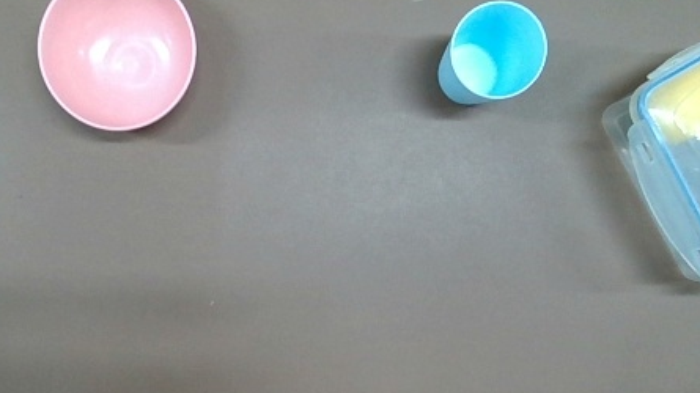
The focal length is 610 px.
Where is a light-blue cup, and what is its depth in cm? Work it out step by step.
Pixel: (497, 51)
Edge pixels: (483, 3), (499, 99)
Size in pixels = sqrt((499 - 483)^2 + (99 - 3)^2) = 97 px
Actual size: about 8.5 cm
Depth = focal length * actual size / size in pixels = 610 * 8.5 / 97 = 53.5 cm
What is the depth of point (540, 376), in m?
0.584
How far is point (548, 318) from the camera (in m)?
0.578
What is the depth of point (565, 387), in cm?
58.5
